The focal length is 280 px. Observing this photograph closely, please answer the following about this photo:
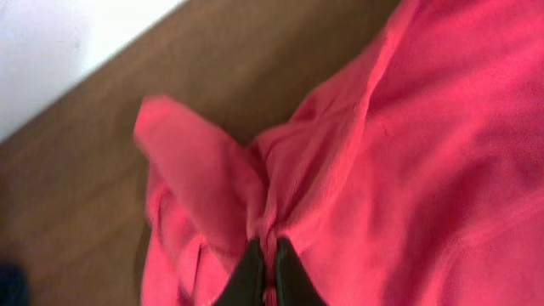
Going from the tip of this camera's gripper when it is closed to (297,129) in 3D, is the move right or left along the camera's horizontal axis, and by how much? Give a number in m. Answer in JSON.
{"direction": "right", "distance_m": 0.020}

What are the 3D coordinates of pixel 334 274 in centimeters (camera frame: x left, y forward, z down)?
(-4.8, 21.5, 9.4)

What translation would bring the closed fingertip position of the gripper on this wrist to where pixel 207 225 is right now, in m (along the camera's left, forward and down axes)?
(0.050, 0.118, 0.022)

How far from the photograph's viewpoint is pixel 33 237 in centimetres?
28.4

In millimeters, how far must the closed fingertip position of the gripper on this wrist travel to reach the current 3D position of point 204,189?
138

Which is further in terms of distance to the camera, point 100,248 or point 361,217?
point 100,248

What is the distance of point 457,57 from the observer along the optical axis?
214mm

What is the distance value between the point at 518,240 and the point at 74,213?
0.391 meters

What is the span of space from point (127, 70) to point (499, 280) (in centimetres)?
36.7

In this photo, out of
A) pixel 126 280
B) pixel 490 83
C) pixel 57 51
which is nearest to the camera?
pixel 490 83

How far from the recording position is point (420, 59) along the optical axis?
0.718 ft

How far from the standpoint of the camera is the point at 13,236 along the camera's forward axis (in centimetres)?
28.8

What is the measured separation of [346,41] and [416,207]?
0.151 m

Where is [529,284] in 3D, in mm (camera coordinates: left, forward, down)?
(-188, 201, 96)

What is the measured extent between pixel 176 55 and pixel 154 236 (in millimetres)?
171

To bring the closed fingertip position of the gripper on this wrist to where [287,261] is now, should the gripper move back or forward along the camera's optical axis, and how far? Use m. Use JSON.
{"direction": "back", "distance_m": 0.022}

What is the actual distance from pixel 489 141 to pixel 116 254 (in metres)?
0.344

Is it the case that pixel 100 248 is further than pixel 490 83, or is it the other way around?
pixel 100 248

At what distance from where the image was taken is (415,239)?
21.6 cm

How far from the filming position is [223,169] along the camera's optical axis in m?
0.226

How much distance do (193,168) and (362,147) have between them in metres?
0.139

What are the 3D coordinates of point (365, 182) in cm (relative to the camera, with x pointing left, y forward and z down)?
(-7.4, 22.2, 2.3)

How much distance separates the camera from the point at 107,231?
27.1cm

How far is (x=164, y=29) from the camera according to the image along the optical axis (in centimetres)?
26.9

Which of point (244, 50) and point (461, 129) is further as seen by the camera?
point (244, 50)

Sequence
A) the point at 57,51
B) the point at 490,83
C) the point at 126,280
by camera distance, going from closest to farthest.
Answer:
the point at 490,83, the point at 57,51, the point at 126,280

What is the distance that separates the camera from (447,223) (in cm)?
21.0
